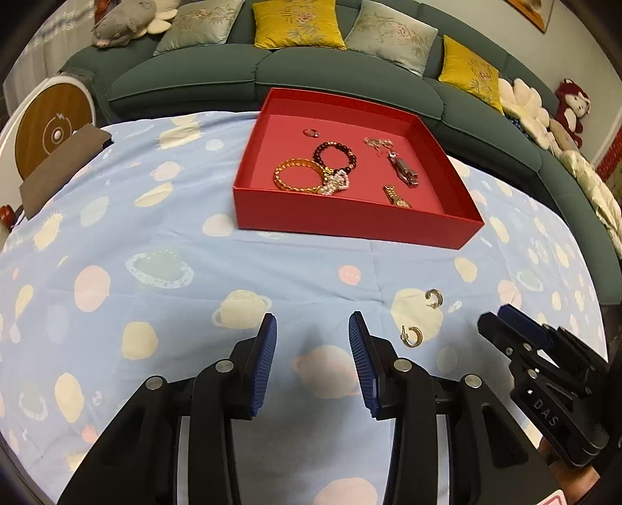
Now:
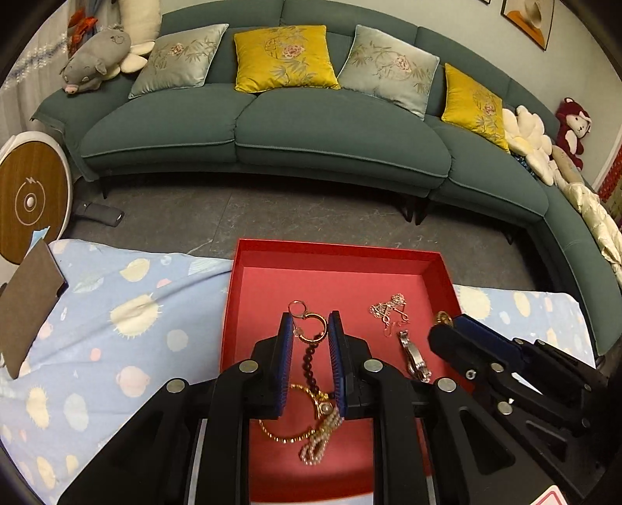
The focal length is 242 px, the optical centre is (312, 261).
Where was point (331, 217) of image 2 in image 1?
hidden
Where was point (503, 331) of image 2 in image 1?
[486, 192]
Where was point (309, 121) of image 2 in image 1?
[319, 67]
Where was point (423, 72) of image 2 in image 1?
[421, 39]
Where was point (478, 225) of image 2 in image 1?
hidden
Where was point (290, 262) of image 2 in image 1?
[306, 110]
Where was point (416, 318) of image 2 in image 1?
[404, 155]
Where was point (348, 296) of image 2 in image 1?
[349, 134]
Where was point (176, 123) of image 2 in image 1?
[203, 67]
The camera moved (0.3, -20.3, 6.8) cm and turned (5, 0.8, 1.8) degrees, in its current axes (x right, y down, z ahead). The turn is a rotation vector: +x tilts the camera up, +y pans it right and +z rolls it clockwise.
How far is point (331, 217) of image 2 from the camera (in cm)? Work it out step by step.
Match in image 1: hidden, so can't triangulate
Depth ≈ 91.1 cm
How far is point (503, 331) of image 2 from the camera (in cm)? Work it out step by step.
Match in image 1: (486, 192)
Lens distortion: too large to triangulate
Depth ≈ 26.5 cm
